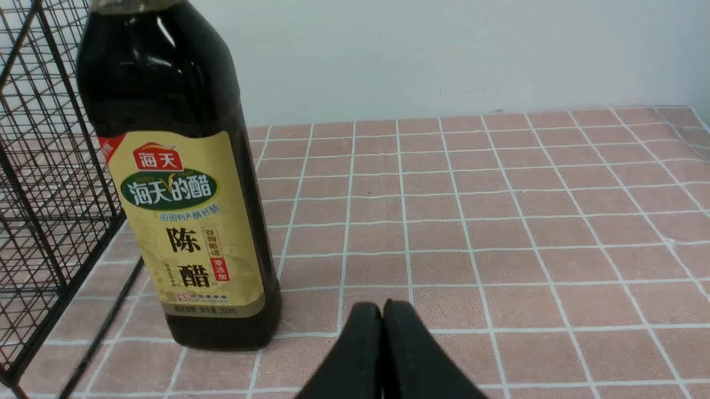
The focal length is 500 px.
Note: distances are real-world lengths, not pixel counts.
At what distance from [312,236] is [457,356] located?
0.163 metres

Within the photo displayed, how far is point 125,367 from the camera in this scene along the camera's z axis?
0.316 m

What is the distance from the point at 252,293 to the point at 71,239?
0.203 metres

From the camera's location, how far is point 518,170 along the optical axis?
1.616 ft

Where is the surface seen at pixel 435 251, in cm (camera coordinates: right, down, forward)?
(5.5, 3.4, 39.7)

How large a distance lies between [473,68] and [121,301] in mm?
424

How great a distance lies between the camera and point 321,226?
43.0 cm

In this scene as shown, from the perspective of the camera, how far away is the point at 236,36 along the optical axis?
0.542 metres

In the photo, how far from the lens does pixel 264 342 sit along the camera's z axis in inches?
12.58

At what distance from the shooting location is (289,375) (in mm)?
306

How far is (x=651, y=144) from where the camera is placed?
0.524 meters

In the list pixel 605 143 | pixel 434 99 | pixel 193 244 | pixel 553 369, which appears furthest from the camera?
pixel 434 99

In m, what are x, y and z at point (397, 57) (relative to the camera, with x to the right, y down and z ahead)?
(0.036, -0.168, 0.558)

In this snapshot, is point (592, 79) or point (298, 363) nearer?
point (298, 363)

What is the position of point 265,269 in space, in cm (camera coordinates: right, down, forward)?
(-5.9, 3.6, 29.9)

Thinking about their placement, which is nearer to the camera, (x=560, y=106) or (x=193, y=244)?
(x=193, y=244)

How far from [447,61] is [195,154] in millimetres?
396

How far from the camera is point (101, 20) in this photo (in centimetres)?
20.7

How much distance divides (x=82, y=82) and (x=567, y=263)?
1.082ft

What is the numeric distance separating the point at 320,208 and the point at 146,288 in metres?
0.157

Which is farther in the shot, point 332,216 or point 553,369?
point 332,216

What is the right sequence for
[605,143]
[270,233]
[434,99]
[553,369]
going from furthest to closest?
[434,99], [605,143], [270,233], [553,369]

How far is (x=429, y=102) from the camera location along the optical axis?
1.936 feet
